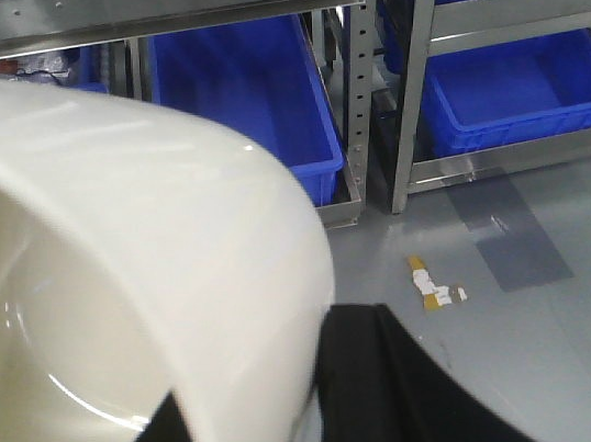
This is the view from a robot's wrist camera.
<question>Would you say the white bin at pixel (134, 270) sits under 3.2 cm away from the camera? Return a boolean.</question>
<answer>False</answer>
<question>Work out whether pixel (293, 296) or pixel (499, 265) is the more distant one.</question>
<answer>That's pixel (499, 265).</answer>
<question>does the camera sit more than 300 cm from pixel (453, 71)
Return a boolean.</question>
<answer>False</answer>
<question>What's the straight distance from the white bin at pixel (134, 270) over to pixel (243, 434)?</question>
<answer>~2.9 cm</answer>
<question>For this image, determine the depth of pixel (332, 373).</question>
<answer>About 8.8 cm.</answer>
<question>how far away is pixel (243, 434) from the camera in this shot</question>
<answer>Close to 8.1 cm.</answer>
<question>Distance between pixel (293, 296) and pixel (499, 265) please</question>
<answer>About 122.5 cm.</answer>
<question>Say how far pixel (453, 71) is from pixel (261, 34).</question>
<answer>Best guess: 56.3 cm.</answer>
